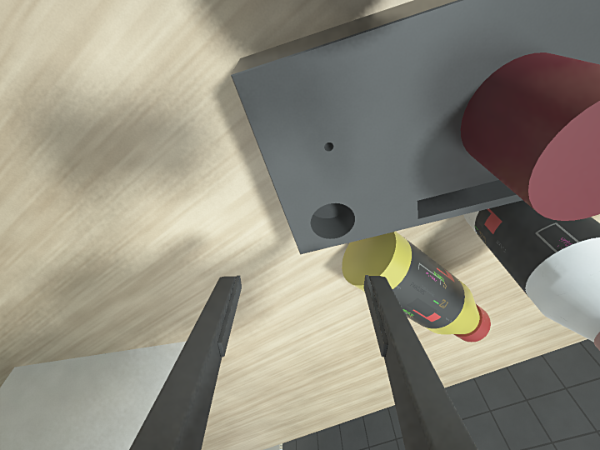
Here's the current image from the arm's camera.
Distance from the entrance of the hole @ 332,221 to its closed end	1.9 centimetres
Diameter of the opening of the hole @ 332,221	2.3 centimetres
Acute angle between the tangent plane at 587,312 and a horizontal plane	65°
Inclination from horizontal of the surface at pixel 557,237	90°
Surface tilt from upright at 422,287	59°
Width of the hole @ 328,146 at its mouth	0.4 centimetres
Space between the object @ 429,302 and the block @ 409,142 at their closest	1.2 centimetres
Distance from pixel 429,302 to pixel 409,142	10.9 centimetres
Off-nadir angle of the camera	38°
